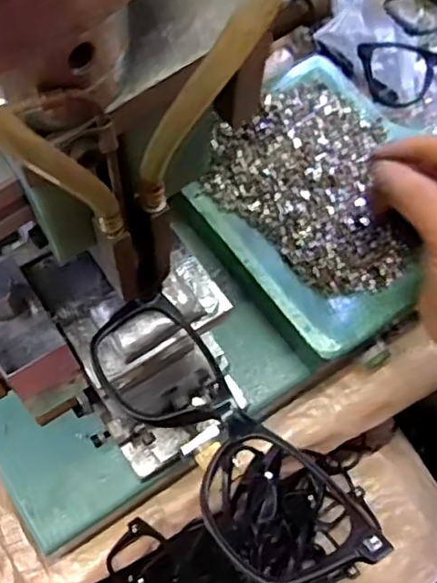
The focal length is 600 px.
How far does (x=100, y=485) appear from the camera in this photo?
0.371m

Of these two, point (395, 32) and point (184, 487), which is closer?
point (184, 487)

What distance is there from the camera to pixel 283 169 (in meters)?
0.437

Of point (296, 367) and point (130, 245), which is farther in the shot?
point (296, 367)

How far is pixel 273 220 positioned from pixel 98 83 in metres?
0.262

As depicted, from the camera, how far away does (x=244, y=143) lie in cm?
44.3

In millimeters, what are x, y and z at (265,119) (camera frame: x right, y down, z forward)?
(30, -119, 450)

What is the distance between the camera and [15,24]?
0.144m

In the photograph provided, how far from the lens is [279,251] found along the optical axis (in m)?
0.423

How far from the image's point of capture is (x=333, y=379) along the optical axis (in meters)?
0.457

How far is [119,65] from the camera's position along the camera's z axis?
17.9cm

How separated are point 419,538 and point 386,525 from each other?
25 millimetres

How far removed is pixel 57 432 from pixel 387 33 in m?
0.407

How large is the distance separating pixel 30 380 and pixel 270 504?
189mm

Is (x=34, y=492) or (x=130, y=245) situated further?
(x=34, y=492)

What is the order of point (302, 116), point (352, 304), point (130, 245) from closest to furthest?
point (130, 245), point (352, 304), point (302, 116)

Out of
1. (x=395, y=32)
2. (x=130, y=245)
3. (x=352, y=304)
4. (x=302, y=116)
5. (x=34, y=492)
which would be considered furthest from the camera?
(x=395, y=32)

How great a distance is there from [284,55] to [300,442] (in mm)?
283

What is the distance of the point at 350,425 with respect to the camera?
0.439 metres

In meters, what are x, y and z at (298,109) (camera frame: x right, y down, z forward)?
(0.053, -0.127, 0.457)

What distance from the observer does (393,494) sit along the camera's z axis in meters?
0.530

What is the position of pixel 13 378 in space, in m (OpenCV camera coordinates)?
(-0.091, 0.039, 0.253)

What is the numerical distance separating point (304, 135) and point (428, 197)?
12.5cm
